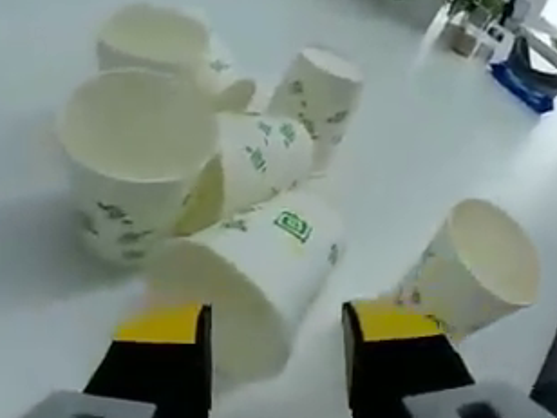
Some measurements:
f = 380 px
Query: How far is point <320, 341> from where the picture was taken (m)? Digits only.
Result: 0.210
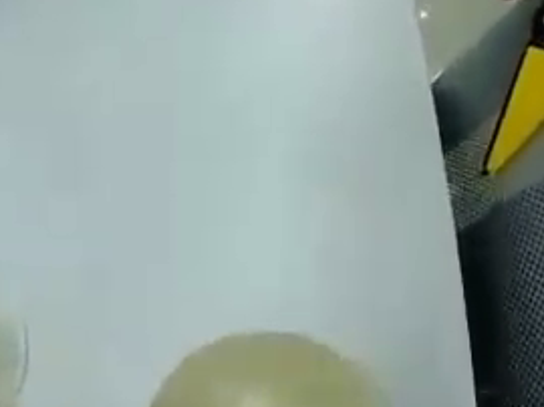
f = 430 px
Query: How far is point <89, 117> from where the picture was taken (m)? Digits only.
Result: 0.291
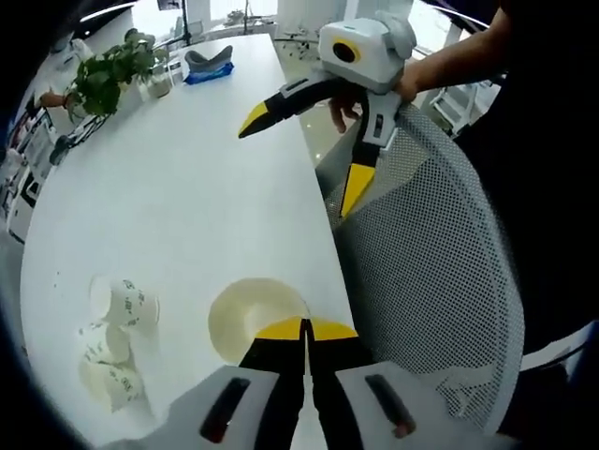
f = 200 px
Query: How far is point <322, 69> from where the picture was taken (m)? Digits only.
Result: 0.173
